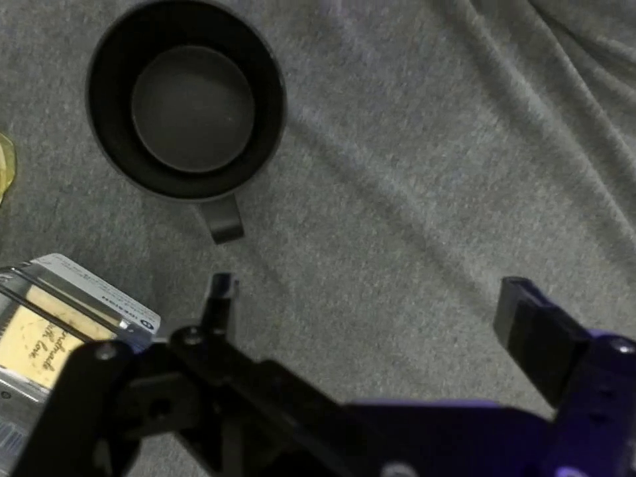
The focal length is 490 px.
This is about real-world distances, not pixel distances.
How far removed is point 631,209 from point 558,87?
10.9 centimetres

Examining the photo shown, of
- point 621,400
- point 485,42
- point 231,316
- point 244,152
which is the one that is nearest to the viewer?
point 621,400

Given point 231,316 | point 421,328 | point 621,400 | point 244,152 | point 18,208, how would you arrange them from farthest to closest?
point 421,328
point 18,208
point 244,152
point 231,316
point 621,400

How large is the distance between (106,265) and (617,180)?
0.36 metres

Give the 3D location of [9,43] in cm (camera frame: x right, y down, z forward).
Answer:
(-18.2, -11.5, 27.5)

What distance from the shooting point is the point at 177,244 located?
32.0cm

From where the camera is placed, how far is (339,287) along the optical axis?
35.0cm

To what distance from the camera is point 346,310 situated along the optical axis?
35.4cm

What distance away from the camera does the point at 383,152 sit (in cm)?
33.5

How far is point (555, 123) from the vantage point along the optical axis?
349 millimetres

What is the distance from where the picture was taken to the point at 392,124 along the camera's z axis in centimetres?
33.2

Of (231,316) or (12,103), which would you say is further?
(12,103)

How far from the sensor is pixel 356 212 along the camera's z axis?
1.117 ft

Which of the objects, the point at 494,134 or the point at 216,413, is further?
the point at 494,134

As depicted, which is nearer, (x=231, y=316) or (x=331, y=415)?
(x=331, y=415)

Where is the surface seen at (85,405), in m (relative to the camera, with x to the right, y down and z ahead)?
(-0.043, 0.031, 0.087)

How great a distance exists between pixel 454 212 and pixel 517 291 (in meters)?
0.21

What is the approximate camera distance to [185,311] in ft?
1.08

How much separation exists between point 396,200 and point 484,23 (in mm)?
127

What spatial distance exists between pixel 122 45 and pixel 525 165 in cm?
27.8

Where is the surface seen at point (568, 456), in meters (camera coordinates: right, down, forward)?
(0.037, 0.032, 0.075)

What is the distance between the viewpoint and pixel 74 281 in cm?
27.6

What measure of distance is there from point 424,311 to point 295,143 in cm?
15.6
